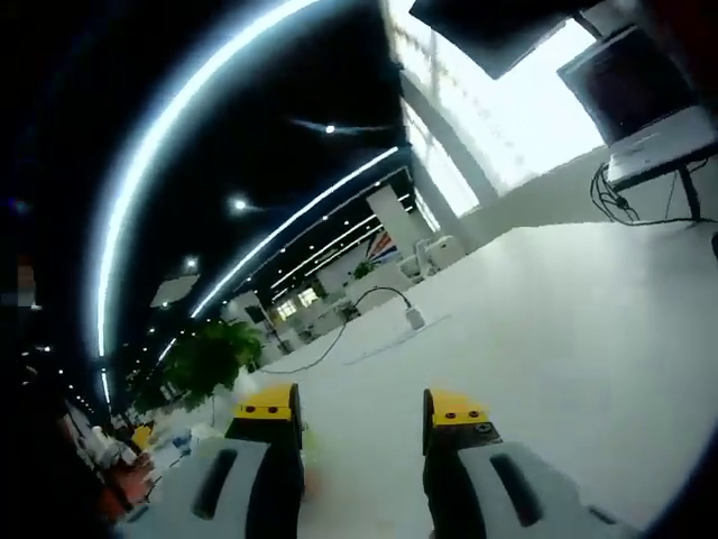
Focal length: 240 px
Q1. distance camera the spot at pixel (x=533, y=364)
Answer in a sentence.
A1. The depth of the spot at pixel (x=533, y=364) is 203 millimetres.

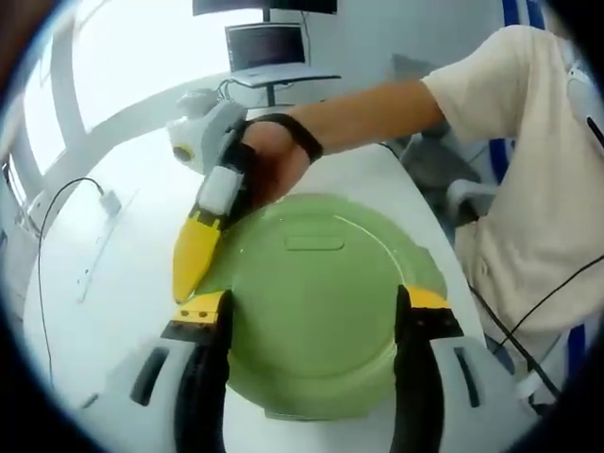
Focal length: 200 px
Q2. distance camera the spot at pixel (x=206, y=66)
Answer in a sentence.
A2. The depth of the spot at pixel (x=206, y=66) is 798 millimetres.

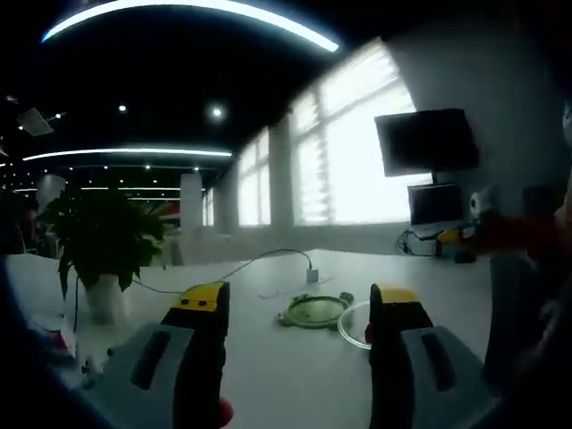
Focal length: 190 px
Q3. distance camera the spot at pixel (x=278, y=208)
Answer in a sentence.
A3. The depth of the spot at pixel (x=278, y=208) is 2747 millimetres.

